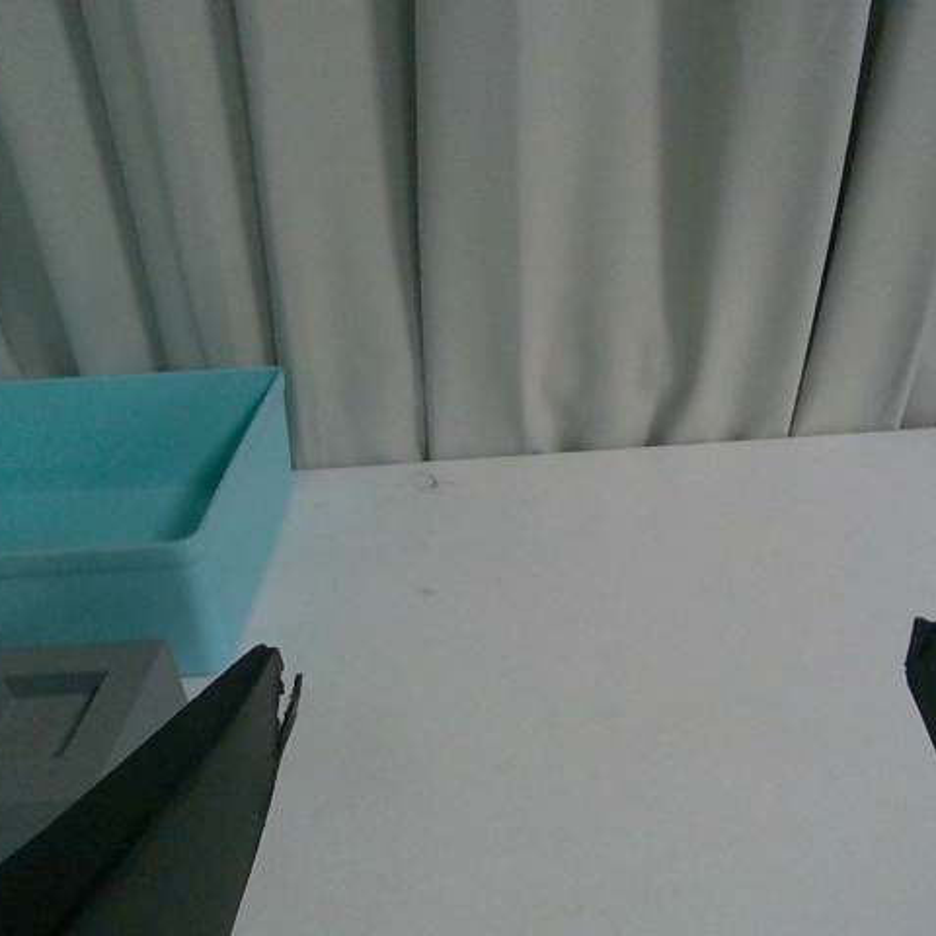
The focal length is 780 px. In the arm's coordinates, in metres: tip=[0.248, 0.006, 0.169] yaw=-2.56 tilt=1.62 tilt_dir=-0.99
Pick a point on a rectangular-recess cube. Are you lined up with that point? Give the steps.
Rectangular-recess cube: at (24, 749)
Where the gripper would land if lowered vertically: below the image
Gap right in the image ≈ -0.219 m
Gap up in the image ≈ 0.157 m
Image right, in the arm's axes = (cos(yaw), sin(yaw)) = (cos(-2.56), sin(-2.56)) = (-0.836, -0.549)
Image up, in the arm's axes = (-sin(yaw), cos(yaw)) = (0.549, -0.836)
Move = gap right * image right + gap up * image up = -0.219 * (-0.836, -0.549) + 0.157 * (0.549, -0.836) = (0.269, -0.011) m
Target = tip + move = (0.248, 0.006) + (0.269, -0.011) = (0.517, -0.005) m
Distance to move = sqrt(0.269^2 + (-0.011)^2) = 0.269 m
Lined up (within 0.02 m)? 0.269 >= 0.02, so no
